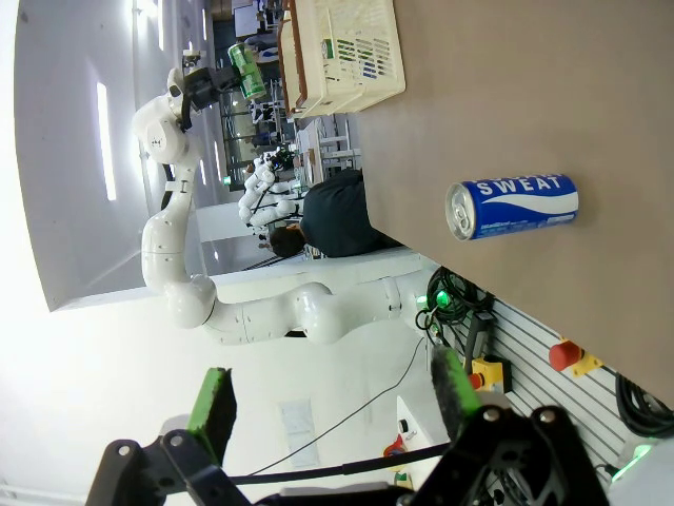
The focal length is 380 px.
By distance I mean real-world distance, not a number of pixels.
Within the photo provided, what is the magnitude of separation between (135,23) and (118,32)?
56.7 cm

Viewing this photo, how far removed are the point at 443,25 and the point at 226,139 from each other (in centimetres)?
661.4

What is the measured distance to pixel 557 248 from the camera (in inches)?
14.57

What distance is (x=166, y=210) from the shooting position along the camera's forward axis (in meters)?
0.881

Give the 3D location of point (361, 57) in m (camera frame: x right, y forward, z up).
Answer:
(0.048, 0.648, 0.385)

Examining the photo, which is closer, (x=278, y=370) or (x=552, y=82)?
(x=552, y=82)

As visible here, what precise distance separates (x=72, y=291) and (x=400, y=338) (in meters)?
2.238

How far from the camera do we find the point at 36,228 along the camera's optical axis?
70.44 inches

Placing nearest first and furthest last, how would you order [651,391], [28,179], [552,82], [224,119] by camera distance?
[651,391] < [552,82] < [28,179] < [224,119]

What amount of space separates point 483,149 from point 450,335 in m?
0.627

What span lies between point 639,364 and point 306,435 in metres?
2.167

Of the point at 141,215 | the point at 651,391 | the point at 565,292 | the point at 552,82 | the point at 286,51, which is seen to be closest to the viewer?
the point at 651,391

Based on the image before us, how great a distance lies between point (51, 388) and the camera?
6.082ft

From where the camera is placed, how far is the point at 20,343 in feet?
5.819

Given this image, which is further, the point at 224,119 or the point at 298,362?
the point at 224,119

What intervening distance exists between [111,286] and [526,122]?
10.875ft

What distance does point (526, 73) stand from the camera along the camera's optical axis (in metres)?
0.352

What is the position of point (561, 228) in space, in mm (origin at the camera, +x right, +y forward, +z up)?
(244, 358, 35)

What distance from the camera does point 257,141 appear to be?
6.343 metres

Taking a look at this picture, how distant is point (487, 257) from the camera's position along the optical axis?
0.527 m

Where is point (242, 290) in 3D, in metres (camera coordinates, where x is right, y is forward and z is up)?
(-0.487, 1.917, -0.156)

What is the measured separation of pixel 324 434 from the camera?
7.031 ft
